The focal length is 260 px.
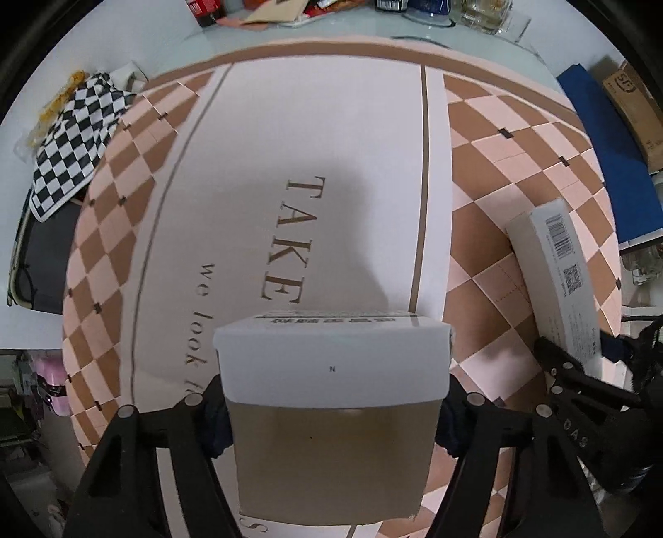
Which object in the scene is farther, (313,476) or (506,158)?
(506,158)

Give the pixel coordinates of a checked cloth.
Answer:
(314, 137)

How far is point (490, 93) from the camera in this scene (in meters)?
0.223

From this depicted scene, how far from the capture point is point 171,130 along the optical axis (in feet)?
0.813

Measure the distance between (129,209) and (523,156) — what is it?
0.478 m

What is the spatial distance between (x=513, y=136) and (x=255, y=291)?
0.330 metres

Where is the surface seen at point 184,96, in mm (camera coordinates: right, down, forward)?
(-230, -281, 260)

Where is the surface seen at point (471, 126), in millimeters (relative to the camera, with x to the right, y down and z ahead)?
(153, -172, 216)

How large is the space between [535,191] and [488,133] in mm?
84

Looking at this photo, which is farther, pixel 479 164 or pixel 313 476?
pixel 479 164

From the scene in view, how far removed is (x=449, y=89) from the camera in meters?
0.226

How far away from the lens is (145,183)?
0.779 feet

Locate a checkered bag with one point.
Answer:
(70,140)

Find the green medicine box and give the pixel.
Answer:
(331, 397)

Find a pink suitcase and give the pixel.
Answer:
(52, 382)

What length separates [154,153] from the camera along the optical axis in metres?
0.244

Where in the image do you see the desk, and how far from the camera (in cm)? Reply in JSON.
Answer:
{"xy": [517, 137], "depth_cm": 21.0}

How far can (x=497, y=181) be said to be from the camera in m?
0.203

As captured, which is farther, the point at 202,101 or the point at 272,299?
the point at 202,101

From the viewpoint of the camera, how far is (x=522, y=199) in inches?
7.82

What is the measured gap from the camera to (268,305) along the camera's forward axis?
0.609 ft

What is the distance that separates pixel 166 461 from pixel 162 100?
19.90 inches
